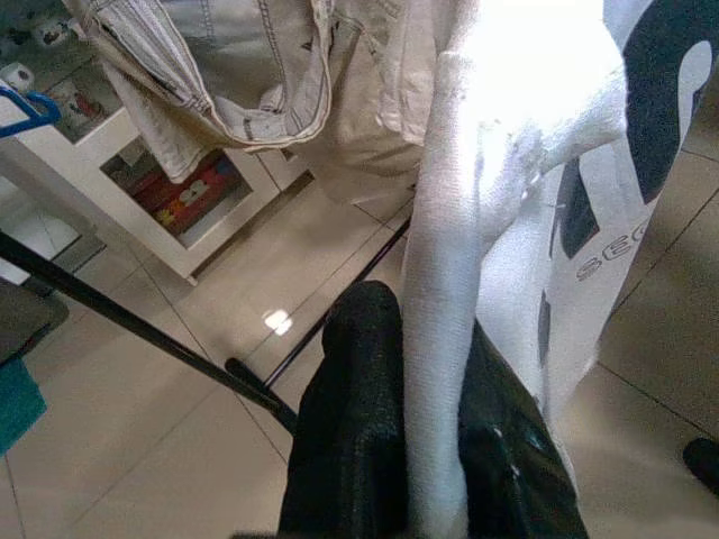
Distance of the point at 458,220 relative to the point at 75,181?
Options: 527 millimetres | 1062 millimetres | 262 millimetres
1062 millimetres
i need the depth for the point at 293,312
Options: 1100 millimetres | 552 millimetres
1100 millimetres
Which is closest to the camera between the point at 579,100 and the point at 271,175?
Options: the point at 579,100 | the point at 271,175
the point at 579,100
